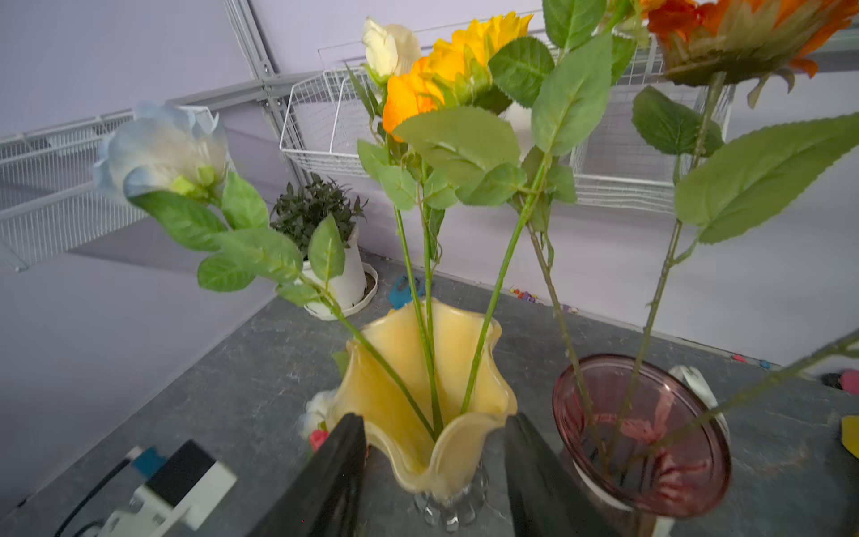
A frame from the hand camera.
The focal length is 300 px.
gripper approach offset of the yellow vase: 5.2 cm
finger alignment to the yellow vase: 0.2 cm to the right, then 10.6 cm down
